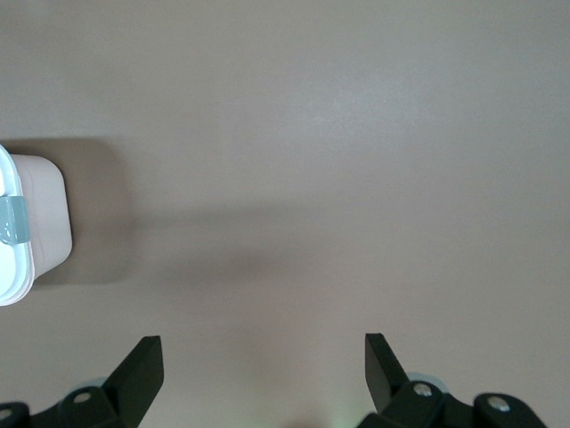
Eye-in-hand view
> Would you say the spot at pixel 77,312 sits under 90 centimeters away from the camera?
yes
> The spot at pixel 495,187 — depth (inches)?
Roughly 22.8 inches from the viewpoint.
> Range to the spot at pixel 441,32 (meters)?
The depth is 0.538 meters.
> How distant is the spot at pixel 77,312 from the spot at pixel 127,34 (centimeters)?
That's roughly 51.3 centimeters.
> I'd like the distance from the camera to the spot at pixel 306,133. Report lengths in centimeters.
Roughly 57.6 centimeters from the viewpoint.
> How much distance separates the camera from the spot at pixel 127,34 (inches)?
Looks like 22.1 inches.
